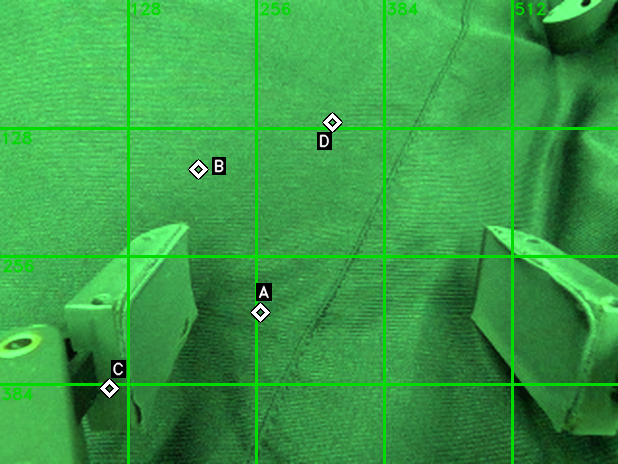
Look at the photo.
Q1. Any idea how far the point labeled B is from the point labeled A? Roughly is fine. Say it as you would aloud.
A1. four centimetres

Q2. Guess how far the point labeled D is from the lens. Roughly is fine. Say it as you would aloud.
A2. thirteen centimetres

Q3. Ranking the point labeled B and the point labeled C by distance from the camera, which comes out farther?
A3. the point labeled B

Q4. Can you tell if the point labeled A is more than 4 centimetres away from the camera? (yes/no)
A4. yes

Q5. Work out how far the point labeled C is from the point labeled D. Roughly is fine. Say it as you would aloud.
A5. ten centimetres

